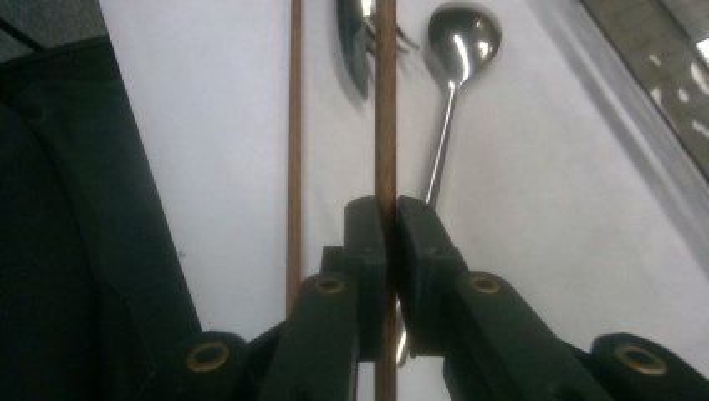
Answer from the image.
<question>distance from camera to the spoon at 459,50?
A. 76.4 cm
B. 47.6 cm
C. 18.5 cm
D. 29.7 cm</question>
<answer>C</answer>
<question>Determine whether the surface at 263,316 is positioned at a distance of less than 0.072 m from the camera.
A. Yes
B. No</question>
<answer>B</answer>
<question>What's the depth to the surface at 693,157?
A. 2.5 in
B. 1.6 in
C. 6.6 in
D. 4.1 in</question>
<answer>C</answer>
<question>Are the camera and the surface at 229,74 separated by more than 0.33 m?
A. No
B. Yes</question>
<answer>A</answer>
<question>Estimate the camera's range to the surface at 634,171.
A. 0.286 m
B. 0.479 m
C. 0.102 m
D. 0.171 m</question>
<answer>D</answer>
